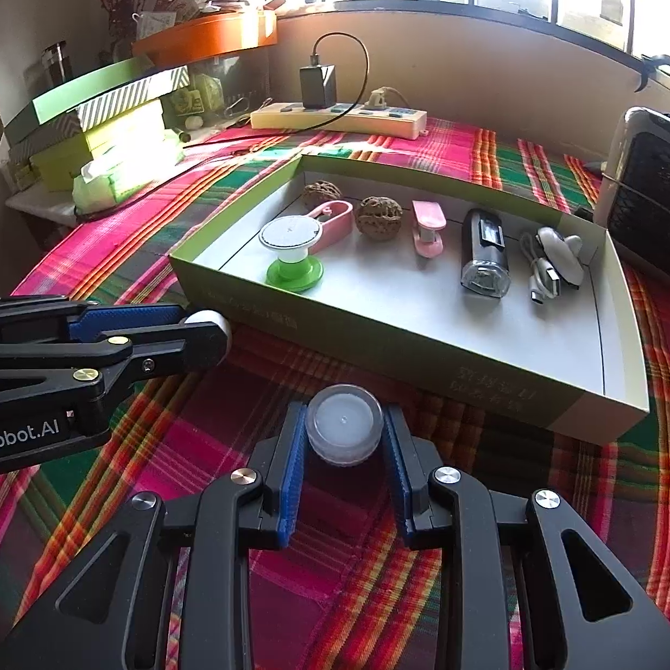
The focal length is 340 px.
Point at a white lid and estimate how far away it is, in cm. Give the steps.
Location: (344, 418)
Edges: (344, 384), (344, 466)
Size in the image = 466 - 384 = 82 px
Actual size ≈ 2.9 cm
Distance = focal length * actual size / size in the image = 340 * 2.9 / 82 = 12.0 cm
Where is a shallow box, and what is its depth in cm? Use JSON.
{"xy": [561, 365], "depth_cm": 14.7}
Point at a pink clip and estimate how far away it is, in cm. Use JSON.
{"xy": [429, 217], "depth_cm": 18.9}
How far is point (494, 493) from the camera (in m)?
0.07
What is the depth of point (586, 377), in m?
0.14
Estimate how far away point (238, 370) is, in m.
0.16
